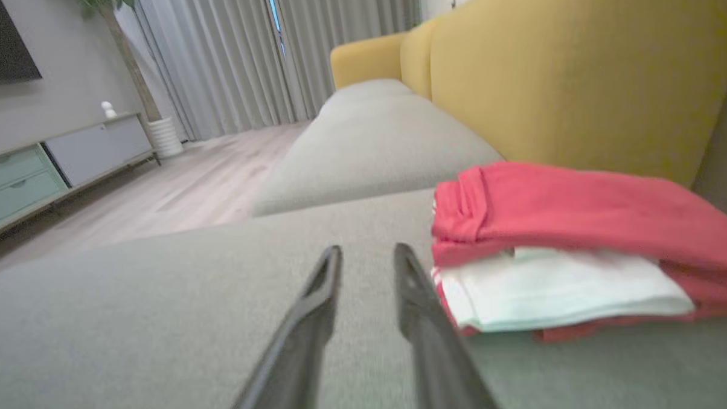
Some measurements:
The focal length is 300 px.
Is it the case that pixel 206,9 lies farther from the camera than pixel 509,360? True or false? true
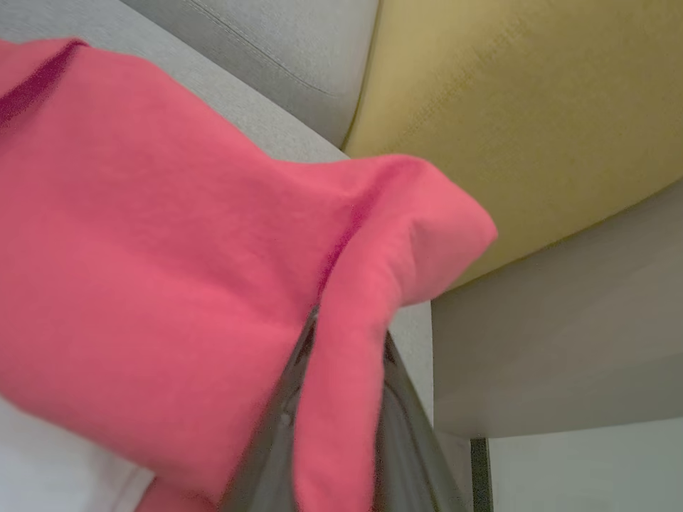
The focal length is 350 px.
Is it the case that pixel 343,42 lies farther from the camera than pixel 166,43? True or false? true
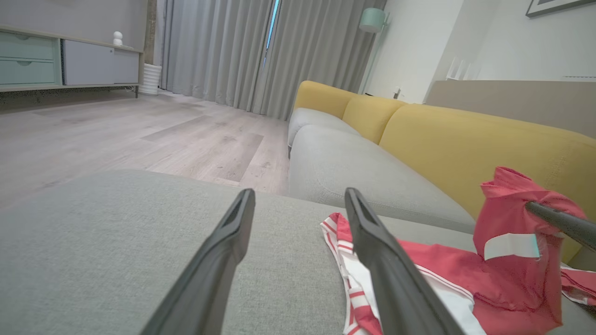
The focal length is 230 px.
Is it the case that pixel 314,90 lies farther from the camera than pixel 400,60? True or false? true
